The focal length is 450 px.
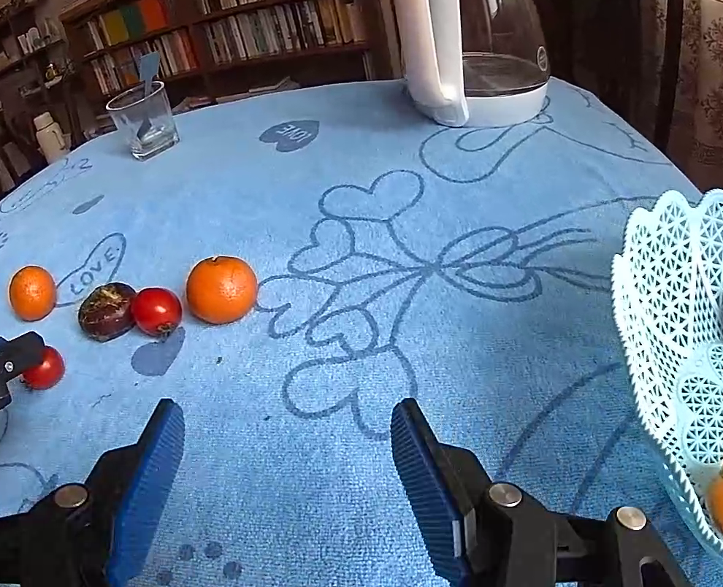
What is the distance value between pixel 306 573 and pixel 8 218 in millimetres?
503

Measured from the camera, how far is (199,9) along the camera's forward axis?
1.660 metres

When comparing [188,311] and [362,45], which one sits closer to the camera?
[188,311]

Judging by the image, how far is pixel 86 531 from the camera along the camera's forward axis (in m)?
0.061

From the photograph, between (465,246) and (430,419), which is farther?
(465,246)

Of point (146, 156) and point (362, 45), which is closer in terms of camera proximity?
point (146, 156)

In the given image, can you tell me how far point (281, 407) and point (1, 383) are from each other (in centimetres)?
12.2

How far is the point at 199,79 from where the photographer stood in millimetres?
1933

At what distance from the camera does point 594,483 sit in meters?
0.149

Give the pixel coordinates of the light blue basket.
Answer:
(683,285)

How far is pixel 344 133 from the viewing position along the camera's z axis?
1.340 ft

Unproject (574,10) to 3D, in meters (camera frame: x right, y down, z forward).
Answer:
(0.663, -0.807, 1.016)

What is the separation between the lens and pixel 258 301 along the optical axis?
251mm

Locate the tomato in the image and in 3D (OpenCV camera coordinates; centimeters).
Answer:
[46,367], at (-17.7, 4.3, 20.7)

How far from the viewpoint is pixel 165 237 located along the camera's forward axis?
1.034ft

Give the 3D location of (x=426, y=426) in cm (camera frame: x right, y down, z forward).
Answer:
(1.6, 3.1, 10.4)

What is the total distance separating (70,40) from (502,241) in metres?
2.641

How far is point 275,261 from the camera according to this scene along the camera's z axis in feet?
0.906

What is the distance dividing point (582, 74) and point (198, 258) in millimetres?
1324
